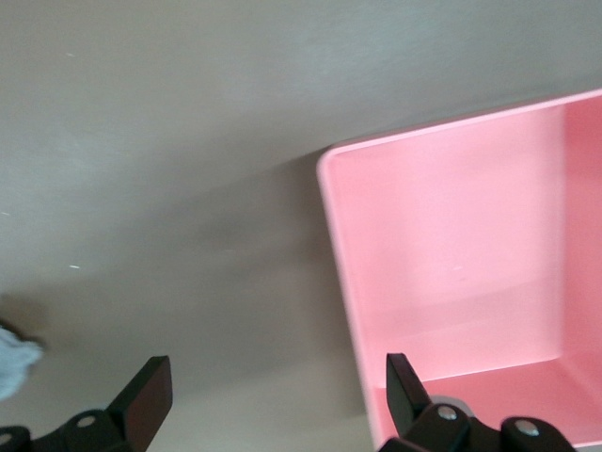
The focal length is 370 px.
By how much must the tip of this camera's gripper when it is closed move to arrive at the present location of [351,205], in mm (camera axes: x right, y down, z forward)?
(59, -82, 205)

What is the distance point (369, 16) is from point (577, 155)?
0.225 metres

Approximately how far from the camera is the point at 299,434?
1.552 ft

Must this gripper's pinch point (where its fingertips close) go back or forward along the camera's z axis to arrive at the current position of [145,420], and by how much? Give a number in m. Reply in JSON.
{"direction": "back", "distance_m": 0.041}

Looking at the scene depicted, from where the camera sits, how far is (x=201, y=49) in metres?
0.322

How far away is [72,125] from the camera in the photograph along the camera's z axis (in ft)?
1.134

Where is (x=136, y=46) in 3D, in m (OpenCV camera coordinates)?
(-0.148, -0.161, 0.321)

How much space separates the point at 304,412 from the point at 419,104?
386 millimetres

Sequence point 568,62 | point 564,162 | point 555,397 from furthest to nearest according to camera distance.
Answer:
point 555,397
point 564,162
point 568,62

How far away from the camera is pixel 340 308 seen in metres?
0.407

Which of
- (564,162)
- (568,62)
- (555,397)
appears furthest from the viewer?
(555,397)

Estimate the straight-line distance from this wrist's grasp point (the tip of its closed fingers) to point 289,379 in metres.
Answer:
0.306

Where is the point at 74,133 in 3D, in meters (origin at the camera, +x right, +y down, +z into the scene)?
(-0.220, -0.091, 0.348)

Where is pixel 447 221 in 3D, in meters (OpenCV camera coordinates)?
(0.147, -0.006, 0.372)

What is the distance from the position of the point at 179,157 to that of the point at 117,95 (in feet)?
0.255

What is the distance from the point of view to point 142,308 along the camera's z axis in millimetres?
413

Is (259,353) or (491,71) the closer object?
(491,71)

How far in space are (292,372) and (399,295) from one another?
160 mm

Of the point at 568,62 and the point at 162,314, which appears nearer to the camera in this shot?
the point at 568,62

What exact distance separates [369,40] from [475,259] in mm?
244

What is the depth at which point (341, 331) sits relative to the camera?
41.8 cm

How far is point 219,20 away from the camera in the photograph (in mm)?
313

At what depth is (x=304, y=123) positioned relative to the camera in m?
0.342

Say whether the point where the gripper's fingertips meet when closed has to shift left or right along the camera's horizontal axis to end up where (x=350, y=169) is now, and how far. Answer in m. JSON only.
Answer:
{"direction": "right", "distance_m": 0.057}

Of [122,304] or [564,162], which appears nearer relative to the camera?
[564,162]

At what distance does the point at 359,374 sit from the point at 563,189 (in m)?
0.297

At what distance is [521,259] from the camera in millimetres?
385
